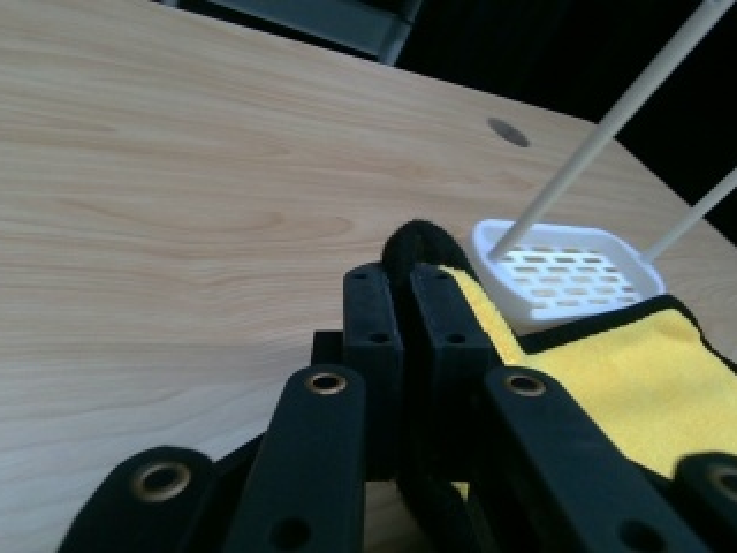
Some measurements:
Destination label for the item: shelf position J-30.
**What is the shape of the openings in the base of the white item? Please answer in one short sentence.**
The openings are elongated slots.

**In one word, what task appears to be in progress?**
Grasping

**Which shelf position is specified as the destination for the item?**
Shelf position J-30

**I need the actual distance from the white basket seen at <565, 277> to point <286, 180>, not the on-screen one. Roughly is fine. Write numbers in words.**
eighteen centimetres

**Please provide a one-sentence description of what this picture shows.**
A black robotic gripper holds the dark edge of a yellow cloth above a light wood-grain surface, beside a white perforated tray with pale poles rising from it.

